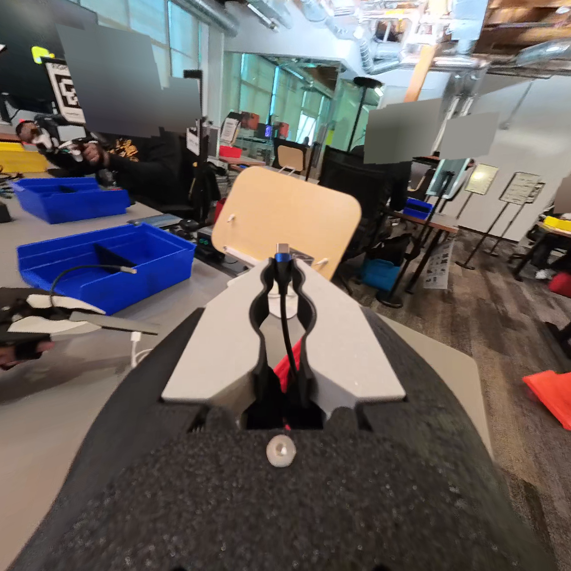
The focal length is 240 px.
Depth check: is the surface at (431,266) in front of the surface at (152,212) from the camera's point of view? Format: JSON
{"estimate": false}

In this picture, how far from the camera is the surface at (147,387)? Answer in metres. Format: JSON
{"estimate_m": 0.07}

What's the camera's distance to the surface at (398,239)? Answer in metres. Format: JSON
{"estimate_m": 2.14}

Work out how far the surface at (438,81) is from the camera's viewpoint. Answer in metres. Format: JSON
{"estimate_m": 4.50}

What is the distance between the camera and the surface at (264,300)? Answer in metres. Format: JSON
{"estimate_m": 0.10}

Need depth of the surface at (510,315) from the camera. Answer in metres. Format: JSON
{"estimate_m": 2.36}

